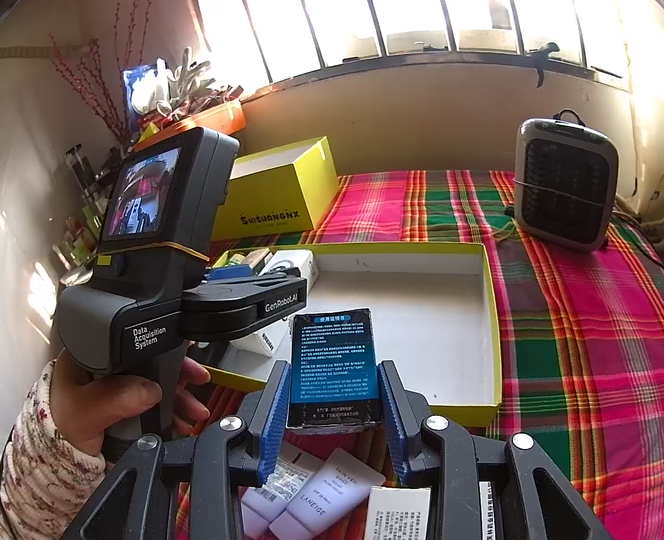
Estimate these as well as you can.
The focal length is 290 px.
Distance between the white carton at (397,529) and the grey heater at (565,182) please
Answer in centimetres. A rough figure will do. 31
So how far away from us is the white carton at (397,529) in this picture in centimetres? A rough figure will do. 9
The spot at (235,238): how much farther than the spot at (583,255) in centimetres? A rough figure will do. 20
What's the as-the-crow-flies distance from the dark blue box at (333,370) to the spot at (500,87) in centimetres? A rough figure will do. 58
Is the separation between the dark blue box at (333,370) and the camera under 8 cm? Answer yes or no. No.
